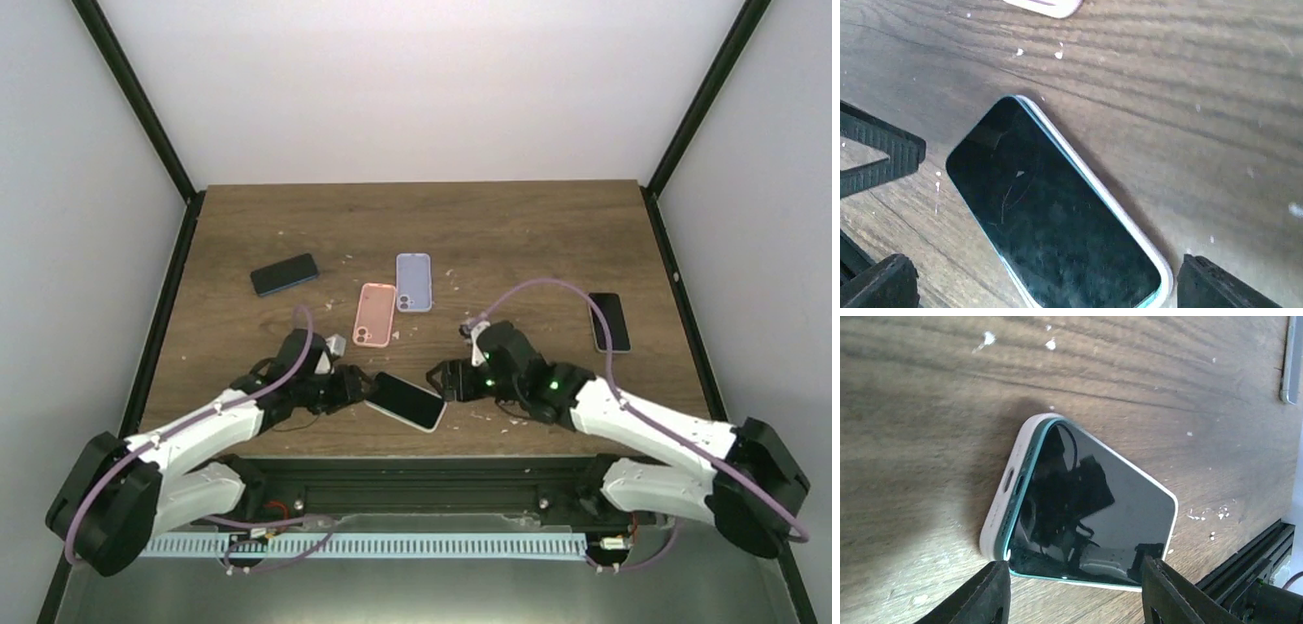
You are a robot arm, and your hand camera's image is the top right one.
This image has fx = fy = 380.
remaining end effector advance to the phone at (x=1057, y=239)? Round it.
10 cm
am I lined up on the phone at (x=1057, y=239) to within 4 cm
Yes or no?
no
